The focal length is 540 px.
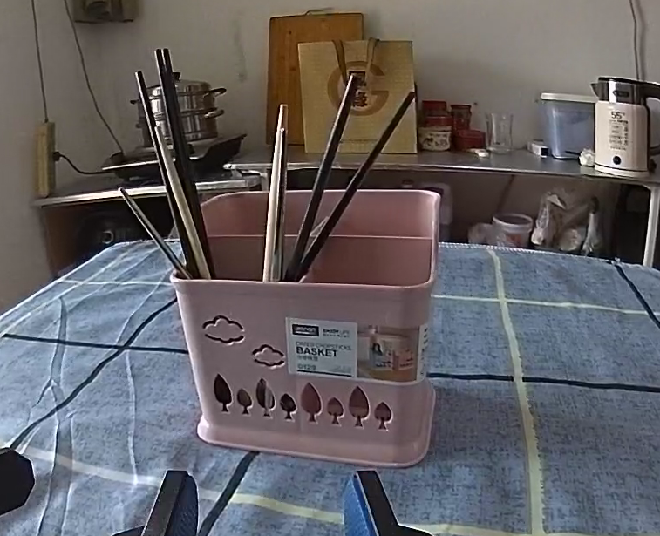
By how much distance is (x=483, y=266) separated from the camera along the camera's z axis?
585 mm

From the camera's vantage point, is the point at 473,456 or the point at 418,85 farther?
the point at 418,85

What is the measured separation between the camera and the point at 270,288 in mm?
275

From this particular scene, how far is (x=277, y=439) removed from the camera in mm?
308

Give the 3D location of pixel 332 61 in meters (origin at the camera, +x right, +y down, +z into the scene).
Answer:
(0.018, -0.560, 1.378)

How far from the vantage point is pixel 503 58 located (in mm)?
1523

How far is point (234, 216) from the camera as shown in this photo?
0.360 m

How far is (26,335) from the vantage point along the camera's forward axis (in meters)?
0.477

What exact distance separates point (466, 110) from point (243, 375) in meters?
1.473

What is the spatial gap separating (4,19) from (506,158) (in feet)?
4.852

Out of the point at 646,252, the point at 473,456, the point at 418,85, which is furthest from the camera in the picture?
the point at 418,85

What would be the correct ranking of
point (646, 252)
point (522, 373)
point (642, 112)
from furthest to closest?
point (646, 252), point (642, 112), point (522, 373)

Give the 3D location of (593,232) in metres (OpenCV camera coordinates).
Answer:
(0.793, -0.132, 1.482)

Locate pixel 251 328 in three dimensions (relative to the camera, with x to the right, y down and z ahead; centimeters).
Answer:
(-4.2, 3.2, 28.7)

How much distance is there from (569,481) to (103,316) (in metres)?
0.447

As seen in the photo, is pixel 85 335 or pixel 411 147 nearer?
pixel 85 335

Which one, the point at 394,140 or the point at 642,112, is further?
the point at 394,140

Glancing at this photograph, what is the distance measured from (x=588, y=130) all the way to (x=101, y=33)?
1620 mm

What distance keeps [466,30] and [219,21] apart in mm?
800

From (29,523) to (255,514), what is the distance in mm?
132

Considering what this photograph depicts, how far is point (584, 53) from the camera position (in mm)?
1457

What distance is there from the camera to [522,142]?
158.1 centimetres

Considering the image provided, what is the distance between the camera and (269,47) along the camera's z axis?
5.391ft
